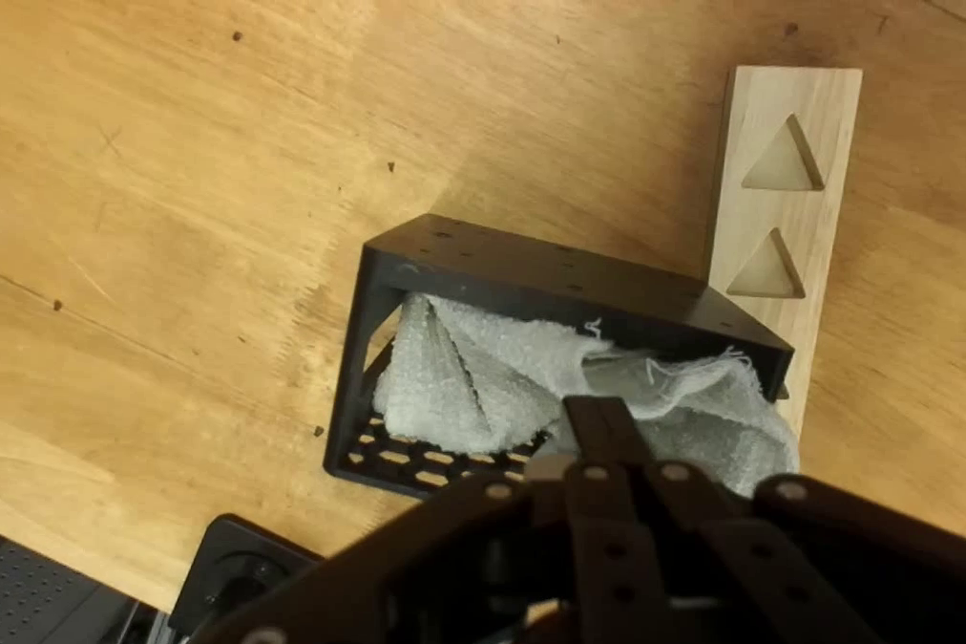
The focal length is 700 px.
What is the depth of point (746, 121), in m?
0.304
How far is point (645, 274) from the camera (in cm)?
30.1
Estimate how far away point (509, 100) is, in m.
0.323
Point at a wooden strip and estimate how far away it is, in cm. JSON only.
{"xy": [790, 116], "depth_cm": 30.3}
